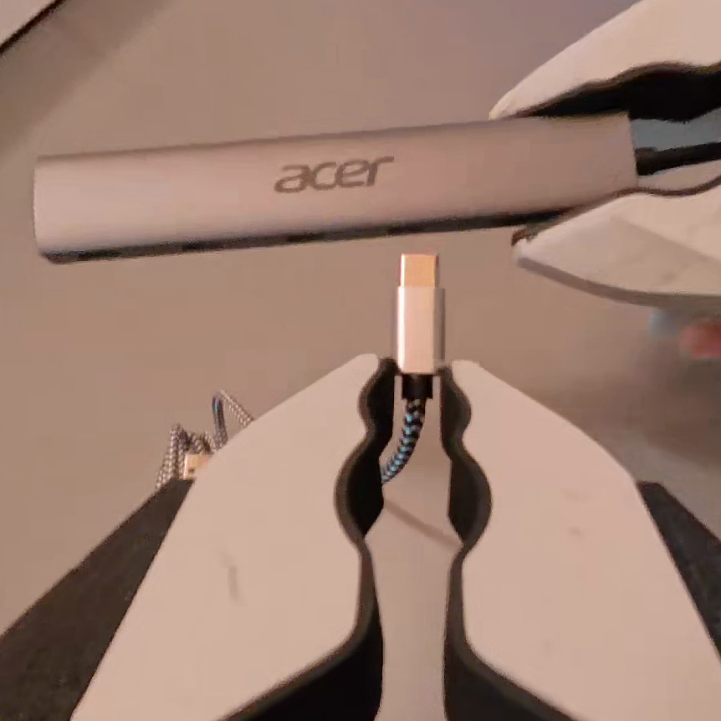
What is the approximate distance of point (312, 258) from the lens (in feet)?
0.980

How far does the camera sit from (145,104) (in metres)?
0.365

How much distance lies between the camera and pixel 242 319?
0.295 meters

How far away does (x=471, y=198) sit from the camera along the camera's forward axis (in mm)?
136

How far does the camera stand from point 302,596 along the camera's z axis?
0.075 metres

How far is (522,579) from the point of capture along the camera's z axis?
7.5cm

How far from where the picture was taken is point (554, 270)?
0.136 m

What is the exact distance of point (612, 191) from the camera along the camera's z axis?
0.135 meters

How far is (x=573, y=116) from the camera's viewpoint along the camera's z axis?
0.141 m
